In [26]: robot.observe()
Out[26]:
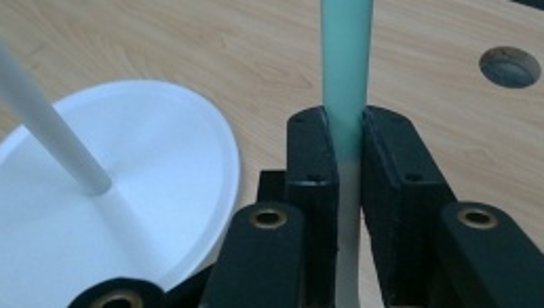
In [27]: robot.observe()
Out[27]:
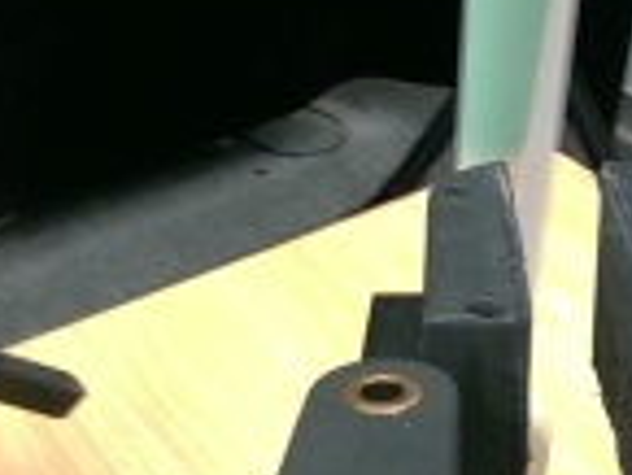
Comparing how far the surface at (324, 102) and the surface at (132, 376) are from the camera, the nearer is the surface at (132, 376).
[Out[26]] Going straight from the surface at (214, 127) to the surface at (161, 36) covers 14.3 cm.
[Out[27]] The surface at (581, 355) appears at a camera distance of 53.2 cm.
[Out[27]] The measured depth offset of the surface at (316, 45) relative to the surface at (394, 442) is 164.5 cm.
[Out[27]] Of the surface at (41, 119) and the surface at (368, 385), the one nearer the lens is the surface at (368, 385).
